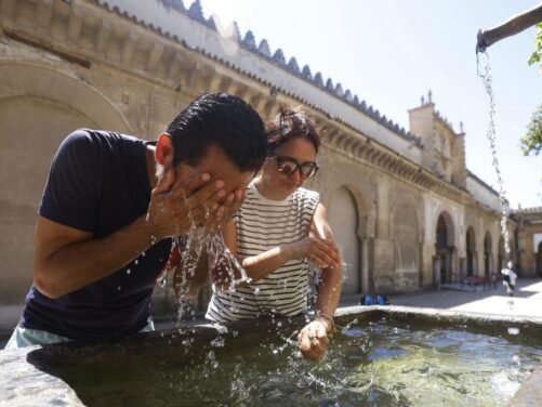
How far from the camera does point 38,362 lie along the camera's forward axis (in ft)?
4.01

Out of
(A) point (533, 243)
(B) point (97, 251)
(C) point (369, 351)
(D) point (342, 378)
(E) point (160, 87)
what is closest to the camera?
(B) point (97, 251)

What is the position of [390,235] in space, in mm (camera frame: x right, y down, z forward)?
(4653, 1243, 15371)

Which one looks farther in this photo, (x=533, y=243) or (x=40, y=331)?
(x=533, y=243)

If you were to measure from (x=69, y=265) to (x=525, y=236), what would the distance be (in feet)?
143

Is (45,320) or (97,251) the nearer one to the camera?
(97,251)

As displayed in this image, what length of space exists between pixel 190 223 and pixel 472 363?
1728mm

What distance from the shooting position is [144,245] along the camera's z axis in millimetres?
1253

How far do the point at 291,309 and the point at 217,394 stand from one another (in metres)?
0.75

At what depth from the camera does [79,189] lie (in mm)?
1327

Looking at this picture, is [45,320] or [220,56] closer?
[45,320]

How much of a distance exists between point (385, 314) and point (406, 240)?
14607 millimetres

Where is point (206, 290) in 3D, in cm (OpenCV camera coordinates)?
(-144, 195, 896)

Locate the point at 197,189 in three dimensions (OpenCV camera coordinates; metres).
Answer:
(-0.22, -0.04, 1.20)

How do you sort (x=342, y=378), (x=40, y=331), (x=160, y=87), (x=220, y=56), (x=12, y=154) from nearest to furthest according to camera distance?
(x=40, y=331), (x=342, y=378), (x=12, y=154), (x=160, y=87), (x=220, y=56)

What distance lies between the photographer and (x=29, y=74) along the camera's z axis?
6489mm

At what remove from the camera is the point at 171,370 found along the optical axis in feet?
5.37

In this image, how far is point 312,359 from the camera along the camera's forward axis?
156cm

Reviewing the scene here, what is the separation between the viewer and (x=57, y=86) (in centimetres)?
680

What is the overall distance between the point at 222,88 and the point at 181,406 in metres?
8.54

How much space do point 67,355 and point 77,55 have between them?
7001 mm

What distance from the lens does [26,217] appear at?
21.6ft

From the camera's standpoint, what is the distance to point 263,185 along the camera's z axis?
219cm
